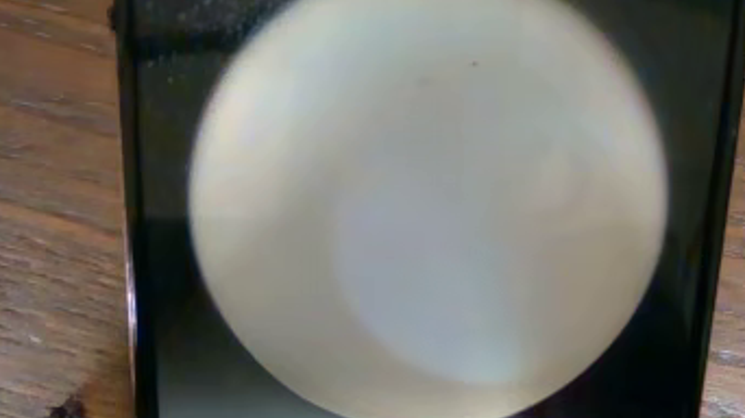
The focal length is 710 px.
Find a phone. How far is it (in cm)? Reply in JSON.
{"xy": [430, 16], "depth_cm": 8.3}
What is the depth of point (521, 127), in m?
0.085
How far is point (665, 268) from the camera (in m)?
0.091
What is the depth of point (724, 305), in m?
0.099
